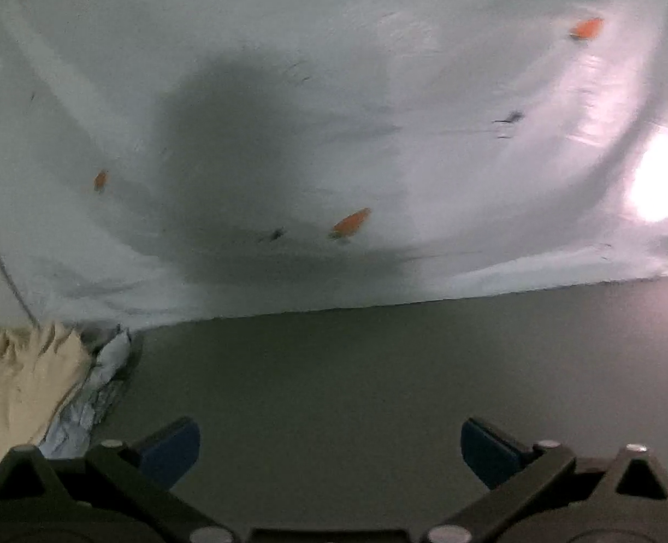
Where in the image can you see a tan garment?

[14, 378]

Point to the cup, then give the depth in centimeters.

Not in the image

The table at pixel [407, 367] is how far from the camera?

Around 45.6 cm

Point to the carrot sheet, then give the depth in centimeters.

[379, 104], 45.2 cm

